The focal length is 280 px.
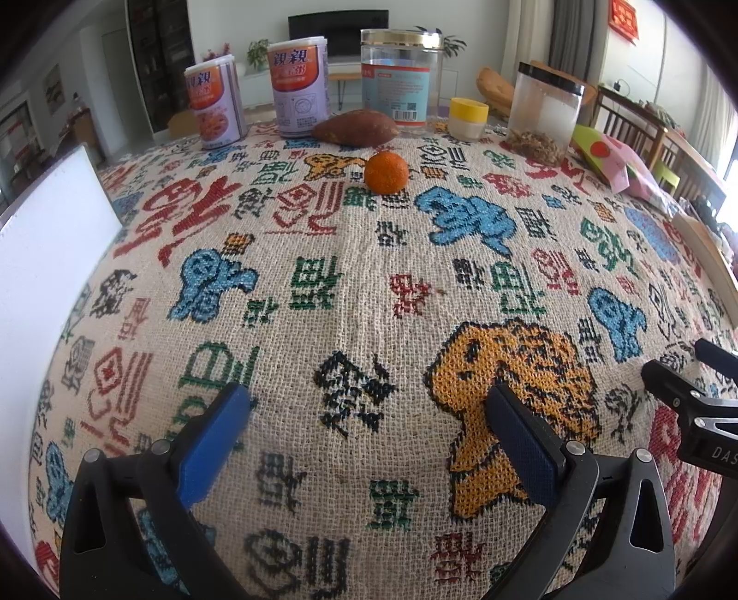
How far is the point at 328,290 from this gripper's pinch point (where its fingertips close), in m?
0.048

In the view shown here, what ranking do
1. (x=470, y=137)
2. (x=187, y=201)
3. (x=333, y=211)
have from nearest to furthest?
(x=333, y=211) < (x=187, y=201) < (x=470, y=137)

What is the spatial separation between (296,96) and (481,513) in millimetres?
349

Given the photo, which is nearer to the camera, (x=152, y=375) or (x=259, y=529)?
(x=259, y=529)

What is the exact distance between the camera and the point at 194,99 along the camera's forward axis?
22.3 cm

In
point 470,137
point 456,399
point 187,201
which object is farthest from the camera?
point 470,137

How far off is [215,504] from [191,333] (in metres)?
0.086

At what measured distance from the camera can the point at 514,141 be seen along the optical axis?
0.265 m

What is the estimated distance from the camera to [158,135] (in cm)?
203.9

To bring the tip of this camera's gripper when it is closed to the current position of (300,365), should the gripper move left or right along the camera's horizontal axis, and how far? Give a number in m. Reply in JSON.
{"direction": "left", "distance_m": 0.028}

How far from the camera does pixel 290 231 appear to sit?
17.3 centimetres

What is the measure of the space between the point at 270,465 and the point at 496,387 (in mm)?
93

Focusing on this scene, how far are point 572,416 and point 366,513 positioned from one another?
9.9 centimetres

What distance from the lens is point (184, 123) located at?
5.916 ft

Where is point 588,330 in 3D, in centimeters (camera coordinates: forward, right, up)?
(12.6, 12.8, -1.4)

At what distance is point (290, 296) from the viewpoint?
142 millimetres

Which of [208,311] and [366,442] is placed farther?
[208,311]

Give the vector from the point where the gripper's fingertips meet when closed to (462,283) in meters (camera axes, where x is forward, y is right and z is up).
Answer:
(0.014, 0.052, 0.046)

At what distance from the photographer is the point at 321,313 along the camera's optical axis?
135mm

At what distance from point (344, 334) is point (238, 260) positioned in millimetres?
84

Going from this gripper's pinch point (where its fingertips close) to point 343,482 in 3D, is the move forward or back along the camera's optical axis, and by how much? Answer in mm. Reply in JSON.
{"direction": "back", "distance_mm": 40}

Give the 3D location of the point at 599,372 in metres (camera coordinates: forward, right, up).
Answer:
(0.110, 0.124, -0.035)

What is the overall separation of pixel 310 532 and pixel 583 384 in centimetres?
13.9

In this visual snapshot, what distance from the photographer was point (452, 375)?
11.5 cm

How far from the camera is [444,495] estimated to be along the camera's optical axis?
86mm

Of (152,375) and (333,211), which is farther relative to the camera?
(333,211)

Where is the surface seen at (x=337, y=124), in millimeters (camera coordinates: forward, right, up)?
(234, -26, 174)
